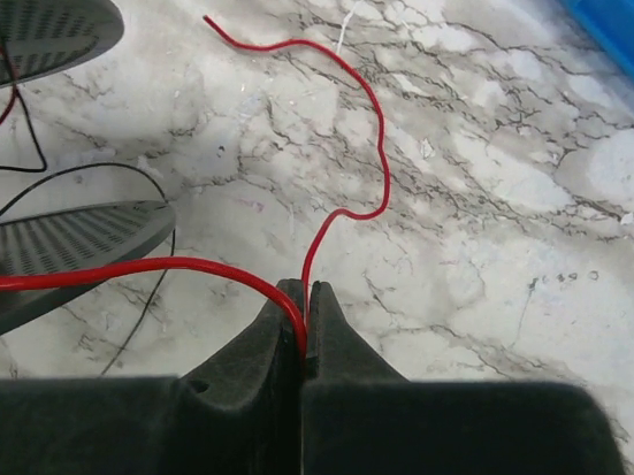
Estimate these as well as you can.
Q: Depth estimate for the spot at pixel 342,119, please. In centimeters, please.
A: Roughly 27.9 centimeters
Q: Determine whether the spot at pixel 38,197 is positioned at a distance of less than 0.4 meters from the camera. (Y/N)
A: Y
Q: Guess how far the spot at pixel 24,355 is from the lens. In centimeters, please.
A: Roughly 29.7 centimeters
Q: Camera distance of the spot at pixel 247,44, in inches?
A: Roughly 10.9 inches
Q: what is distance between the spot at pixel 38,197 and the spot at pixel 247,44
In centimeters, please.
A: Roughly 14.9 centimeters
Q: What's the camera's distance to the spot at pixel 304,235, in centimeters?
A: Roughly 28.5 centimeters
